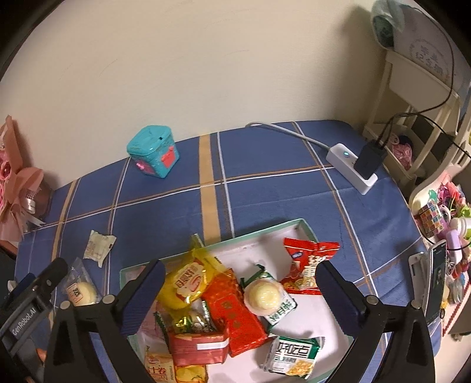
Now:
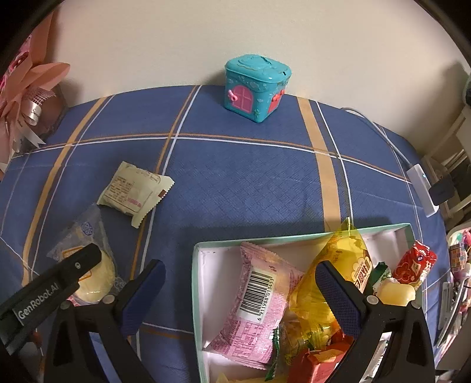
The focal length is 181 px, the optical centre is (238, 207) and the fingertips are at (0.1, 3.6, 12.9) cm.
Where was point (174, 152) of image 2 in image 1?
[115, 218]
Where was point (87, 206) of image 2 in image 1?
[74, 259]
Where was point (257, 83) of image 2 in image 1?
[144, 157]
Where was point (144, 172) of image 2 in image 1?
[100, 236]
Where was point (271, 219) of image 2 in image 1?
[166, 248]
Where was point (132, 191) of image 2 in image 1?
[95, 248]
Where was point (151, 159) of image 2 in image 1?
[105, 226]
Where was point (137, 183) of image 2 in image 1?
[97, 243]
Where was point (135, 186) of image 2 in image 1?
[97, 244]
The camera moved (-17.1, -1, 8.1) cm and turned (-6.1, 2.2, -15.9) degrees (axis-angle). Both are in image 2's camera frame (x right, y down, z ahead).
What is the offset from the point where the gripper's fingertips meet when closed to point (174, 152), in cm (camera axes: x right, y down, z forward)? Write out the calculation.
In image 1: (115, 218)
Lens distortion: too large to triangulate
Estimated depth ≈ 20.9 cm
Right of the camera ≈ -8.0 cm
Down from the camera ≈ -6.9 cm
From the fingertips = (right, down, depth) - fingertips = (-8.0, -6.9, 20.9) - (0.1, 3.6, 12.9) = (-8.1, -10.5, 8.0) cm
Would the fingertips close on that exact spot? no
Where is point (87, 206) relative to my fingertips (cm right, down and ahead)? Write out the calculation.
In image 1: (74, 259)
Lens distortion: too large to triangulate
Estimated depth ≈ 16.9 cm
Right of the camera ≈ -19.0 cm
Down from the camera ≈ -0.2 cm
From the fingertips = (right, down, depth) - fingertips = (-19.0, -0.2, 16.9) - (0.1, 3.6, 12.9) = (-19.1, -3.8, 4.0) cm
Would the fingertips close on that exact spot? no
